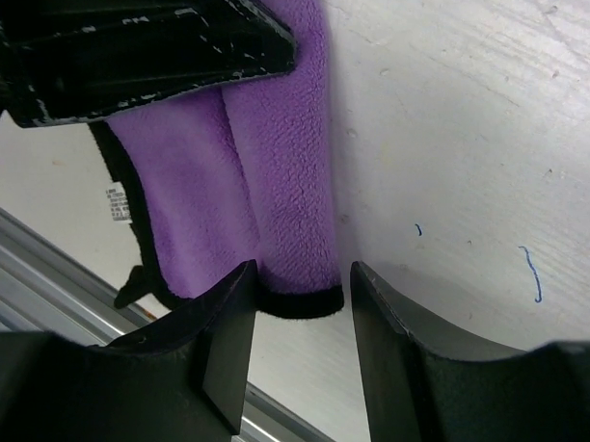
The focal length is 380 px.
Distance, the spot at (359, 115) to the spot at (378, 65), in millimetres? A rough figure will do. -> approx. 19 mm
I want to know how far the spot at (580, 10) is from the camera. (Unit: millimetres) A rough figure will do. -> approx. 112 mm
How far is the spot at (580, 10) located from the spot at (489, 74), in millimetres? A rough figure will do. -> approx. 29 mm
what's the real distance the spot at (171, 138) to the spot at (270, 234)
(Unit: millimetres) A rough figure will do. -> approx. 62 mm
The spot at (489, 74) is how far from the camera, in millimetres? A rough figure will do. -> approx. 126 mm
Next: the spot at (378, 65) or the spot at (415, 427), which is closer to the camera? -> the spot at (415, 427)
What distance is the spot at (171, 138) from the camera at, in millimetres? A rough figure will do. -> approx. 166 mm
